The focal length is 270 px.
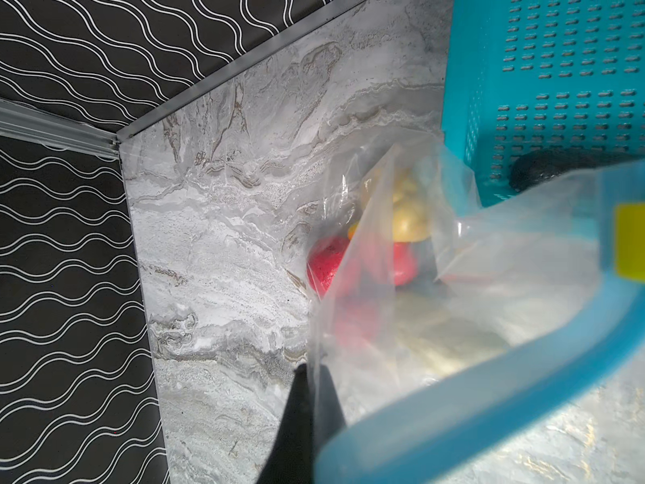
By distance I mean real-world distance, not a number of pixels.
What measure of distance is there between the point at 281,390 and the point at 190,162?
1.102ft

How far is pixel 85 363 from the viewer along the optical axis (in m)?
0.418

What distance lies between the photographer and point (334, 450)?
6.2 centimetres

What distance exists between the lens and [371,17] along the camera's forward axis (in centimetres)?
30.7

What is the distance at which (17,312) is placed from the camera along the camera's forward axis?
1.181ft

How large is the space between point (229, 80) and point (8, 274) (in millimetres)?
392

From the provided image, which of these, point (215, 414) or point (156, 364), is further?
point (156, 364)

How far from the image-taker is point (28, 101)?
0.379 meters

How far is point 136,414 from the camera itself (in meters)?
0.472

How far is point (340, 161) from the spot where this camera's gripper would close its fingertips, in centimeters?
27.1

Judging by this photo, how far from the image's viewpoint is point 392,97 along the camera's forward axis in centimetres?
30.4

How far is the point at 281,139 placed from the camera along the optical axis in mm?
354

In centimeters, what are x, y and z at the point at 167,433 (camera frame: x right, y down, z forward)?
(-25.0, 28.6, 44.5)

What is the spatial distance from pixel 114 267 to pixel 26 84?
0.918 feet

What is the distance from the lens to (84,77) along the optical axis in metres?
0.366

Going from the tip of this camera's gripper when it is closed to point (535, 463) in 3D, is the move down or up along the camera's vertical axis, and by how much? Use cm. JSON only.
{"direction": "down", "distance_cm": 15.2}

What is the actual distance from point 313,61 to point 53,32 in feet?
1.018

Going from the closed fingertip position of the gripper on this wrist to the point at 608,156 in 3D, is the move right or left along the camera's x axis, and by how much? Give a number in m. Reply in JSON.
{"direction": "right", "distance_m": 0.245}

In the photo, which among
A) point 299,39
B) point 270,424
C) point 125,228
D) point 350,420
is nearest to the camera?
point 350,420

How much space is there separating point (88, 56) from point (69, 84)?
0.219 feet

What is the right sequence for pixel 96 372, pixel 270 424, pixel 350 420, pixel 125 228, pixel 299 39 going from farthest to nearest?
pixel 125 228 → pixel 96 372 → pixel 270 424 → pixel 299 39 → pixel 350 420

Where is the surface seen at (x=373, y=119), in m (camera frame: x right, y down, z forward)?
(0.060, -0.135, 0.312)

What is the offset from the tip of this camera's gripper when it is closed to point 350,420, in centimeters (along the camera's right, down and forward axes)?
(3.5, 14.5, 22.7)

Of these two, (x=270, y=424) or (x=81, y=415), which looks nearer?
(x=270, y=424)

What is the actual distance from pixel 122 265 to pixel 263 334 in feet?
1.064

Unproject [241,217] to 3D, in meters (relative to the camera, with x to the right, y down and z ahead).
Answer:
(-0.116, -0.034, 0.380)

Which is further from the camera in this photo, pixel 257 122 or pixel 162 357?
pixel 162 357
